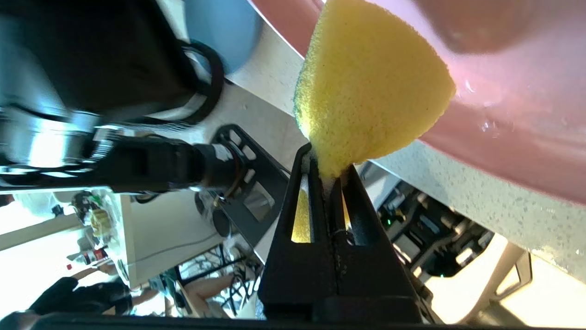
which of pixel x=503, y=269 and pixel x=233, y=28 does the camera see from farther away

pixel x=503, y=269

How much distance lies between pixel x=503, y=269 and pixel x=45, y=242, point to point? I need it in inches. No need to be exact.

164 in

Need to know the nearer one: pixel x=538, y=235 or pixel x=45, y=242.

pixel x=538, y=235

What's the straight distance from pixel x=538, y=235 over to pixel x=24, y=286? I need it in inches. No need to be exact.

164 in

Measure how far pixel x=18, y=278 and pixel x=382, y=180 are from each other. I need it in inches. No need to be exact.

149 in

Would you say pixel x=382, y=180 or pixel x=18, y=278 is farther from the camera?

pixel x=18, y=278

